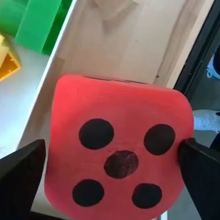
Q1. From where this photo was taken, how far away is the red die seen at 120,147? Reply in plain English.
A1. The distance between the lens and the red die seen at 120,147 is 10.1 cm.

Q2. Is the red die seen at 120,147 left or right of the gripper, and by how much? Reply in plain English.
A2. The lateral offset of the red die seen at 120,147 from the gripper fingertips is 0.4 cm to the right.

